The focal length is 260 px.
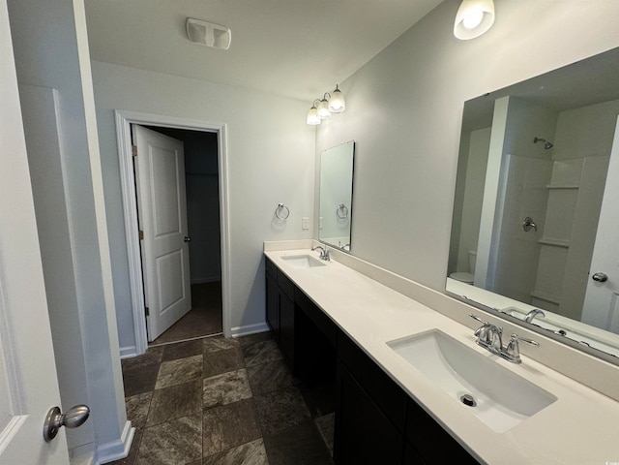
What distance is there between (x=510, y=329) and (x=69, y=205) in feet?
6.37

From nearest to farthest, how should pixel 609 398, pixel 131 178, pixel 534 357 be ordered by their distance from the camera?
pixel 609 398, pixel 534 357, pixel 131 178

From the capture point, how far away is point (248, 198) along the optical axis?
246 cm

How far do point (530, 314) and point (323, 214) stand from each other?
5.90 ft

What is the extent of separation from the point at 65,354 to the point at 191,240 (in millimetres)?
2946

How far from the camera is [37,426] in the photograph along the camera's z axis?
0.50 m

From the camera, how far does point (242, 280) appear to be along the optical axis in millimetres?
2557

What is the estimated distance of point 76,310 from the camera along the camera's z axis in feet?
3.95

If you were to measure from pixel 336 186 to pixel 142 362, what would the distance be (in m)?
2.24

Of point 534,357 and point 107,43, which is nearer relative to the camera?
point 534,357

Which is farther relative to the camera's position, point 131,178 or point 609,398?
point 131,178

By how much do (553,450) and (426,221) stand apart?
1.00m

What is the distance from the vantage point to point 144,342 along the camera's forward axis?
230 centimetres

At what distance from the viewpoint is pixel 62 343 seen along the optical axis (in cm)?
120

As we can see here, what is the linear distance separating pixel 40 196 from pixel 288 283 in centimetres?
139

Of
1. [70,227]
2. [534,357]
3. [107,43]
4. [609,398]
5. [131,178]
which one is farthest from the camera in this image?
[131,178]

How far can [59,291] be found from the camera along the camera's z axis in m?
1.16

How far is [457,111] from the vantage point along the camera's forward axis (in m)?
1.25

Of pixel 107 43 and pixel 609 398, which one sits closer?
pixel 609 398

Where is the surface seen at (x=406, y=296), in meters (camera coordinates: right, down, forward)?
(0.57, 0.38, 1.52)

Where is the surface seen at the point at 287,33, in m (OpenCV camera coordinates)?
(-0.13, -1.18, 1.52)

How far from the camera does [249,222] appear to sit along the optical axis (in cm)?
249

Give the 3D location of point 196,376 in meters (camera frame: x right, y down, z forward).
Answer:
(-0.88, 1.12, 2.01)
